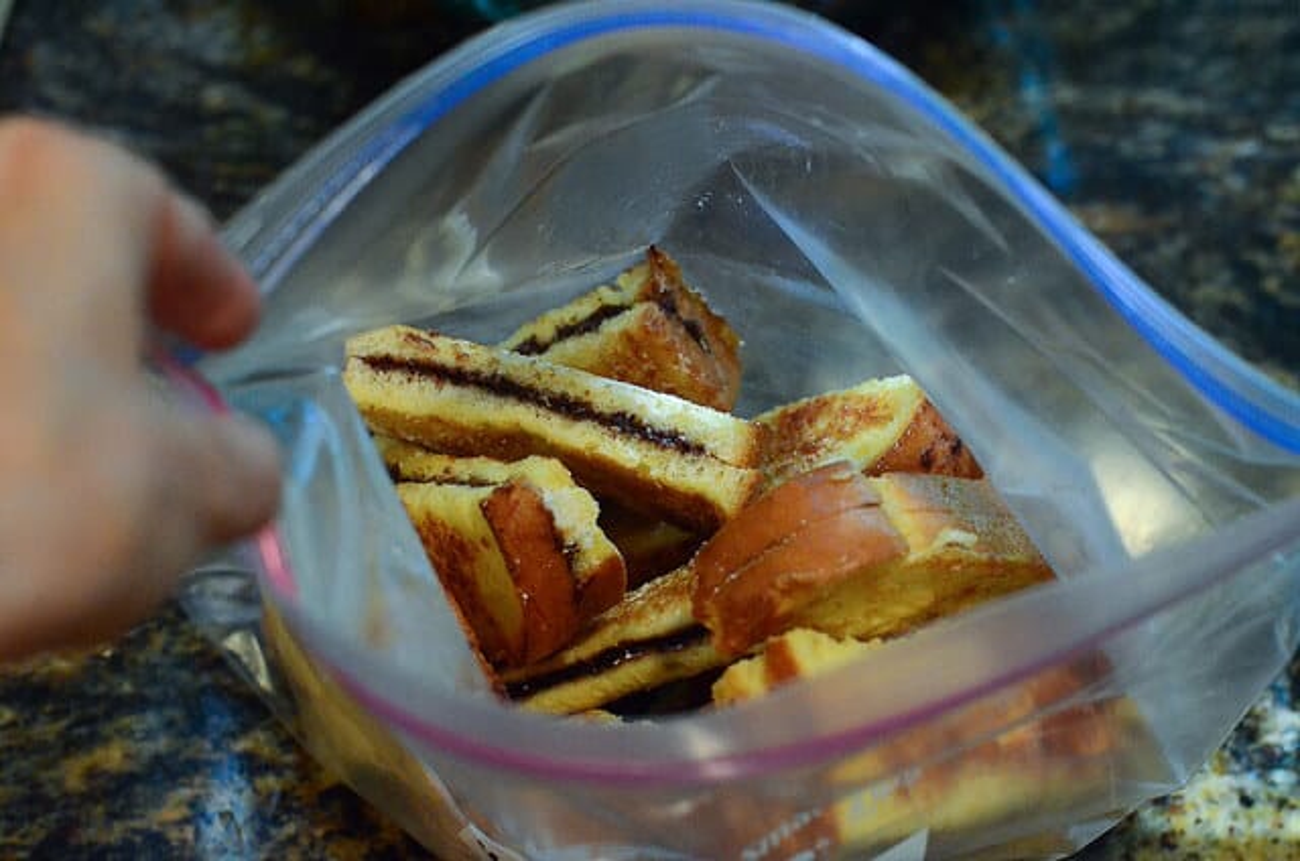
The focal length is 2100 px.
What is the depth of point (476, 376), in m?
0.420
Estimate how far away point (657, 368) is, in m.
0.437
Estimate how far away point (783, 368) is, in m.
0.472
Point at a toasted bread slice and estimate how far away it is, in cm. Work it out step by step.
Location: (555, 421)
Edge pixels: (348, 360), (758, 482)
Apparent size = sqrt((758 - 348)**2 + (482 - 360)**2) = 428 px
True size ~ 8.5 cm
Depth = focal length * true size / apparent size = 2100 * 8.5 / 428 = 41.7 cm
